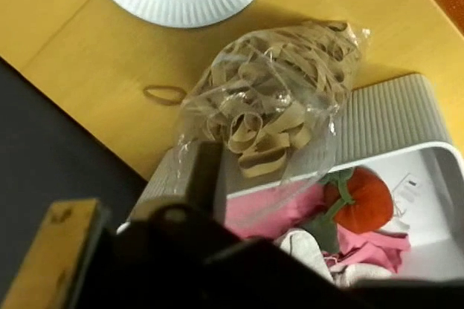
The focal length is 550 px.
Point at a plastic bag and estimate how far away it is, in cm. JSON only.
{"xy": [265, 102], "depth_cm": 47.6}
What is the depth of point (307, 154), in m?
0.526
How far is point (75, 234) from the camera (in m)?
0.106
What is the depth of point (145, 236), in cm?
11.6
